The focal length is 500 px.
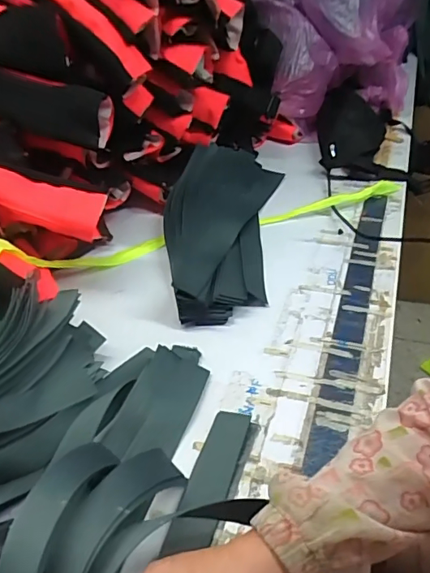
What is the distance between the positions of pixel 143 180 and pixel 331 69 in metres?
0.509

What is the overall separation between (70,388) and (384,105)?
1.001 m

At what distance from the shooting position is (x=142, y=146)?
0.887 meters

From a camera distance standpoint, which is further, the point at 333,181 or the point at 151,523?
the point at 333,181

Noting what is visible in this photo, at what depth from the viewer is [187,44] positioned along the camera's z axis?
809 mm

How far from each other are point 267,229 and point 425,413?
0.501 meters

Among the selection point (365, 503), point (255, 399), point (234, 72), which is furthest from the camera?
point (234, 72)

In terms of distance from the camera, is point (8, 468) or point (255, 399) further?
point (255, 399)

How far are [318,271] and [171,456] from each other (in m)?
0.364

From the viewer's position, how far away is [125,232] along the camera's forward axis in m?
0.843

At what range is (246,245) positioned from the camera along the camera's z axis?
30.18 inches

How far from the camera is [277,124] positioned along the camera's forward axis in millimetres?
1052

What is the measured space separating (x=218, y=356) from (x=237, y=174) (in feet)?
1.485

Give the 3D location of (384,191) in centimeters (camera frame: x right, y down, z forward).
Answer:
(30.6, -17.0, 89.5)

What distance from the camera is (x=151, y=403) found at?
0.542 meters

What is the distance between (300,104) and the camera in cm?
106.2

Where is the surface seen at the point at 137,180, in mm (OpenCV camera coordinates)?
(-131, -179, 844)

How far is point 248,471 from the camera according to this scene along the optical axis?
499 mm

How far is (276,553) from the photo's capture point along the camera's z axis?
33.1 centimetres

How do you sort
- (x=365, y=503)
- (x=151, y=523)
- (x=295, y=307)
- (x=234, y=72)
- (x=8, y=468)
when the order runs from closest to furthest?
(x=365, y=503) → (x=151, y=523) → (x=8, y=468) → (x=295, y=307) → (x=234, y=72)

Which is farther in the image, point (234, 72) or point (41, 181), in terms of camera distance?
point (234, 72)

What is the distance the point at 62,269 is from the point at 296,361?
0.373 metres

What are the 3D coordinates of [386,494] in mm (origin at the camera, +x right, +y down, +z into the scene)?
(123, 149, 351)
